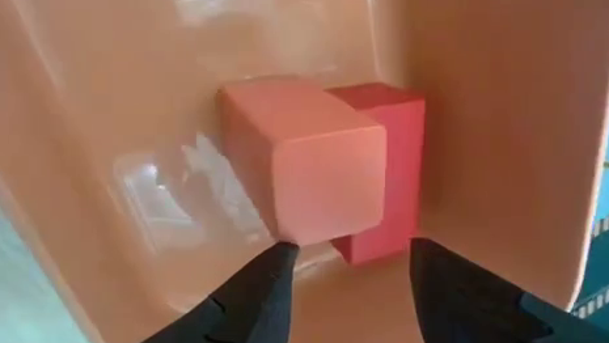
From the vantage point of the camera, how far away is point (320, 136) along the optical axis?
0.327 ft

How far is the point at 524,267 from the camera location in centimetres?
14.7

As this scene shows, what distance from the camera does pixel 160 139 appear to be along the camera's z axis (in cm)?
14.1

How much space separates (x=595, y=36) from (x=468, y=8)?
38 mm

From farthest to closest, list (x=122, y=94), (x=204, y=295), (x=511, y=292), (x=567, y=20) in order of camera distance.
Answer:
(x=204, y=295)
(x=122, y=94)
(x=567, y=20)
(x=511, y=292)

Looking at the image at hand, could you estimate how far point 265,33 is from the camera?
0.468 ft

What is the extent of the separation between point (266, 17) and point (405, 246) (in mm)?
96

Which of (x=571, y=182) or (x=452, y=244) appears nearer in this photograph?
(x=571, y=182)

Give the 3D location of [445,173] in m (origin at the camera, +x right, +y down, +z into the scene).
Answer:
(0.054, 0.001, 0.162)

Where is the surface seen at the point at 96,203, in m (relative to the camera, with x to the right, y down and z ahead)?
(-0.068, 0.011, 0.139)

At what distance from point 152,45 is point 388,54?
0.273 feet

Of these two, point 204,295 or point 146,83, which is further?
point 204,295

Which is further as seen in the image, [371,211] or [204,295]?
[204,295]

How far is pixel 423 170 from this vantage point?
0.562 ft

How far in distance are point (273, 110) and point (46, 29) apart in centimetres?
6.7

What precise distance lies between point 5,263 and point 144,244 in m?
0.043

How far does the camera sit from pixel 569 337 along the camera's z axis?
0.060 m

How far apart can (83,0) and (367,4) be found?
91 mm

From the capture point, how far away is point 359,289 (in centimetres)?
17.6

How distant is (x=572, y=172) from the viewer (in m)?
0.122

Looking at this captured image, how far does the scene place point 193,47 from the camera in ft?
0.444

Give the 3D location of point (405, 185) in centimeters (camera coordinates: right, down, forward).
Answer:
(3.6, 0.5, 15.2)

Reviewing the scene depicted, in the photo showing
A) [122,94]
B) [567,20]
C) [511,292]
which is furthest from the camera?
[122,94]
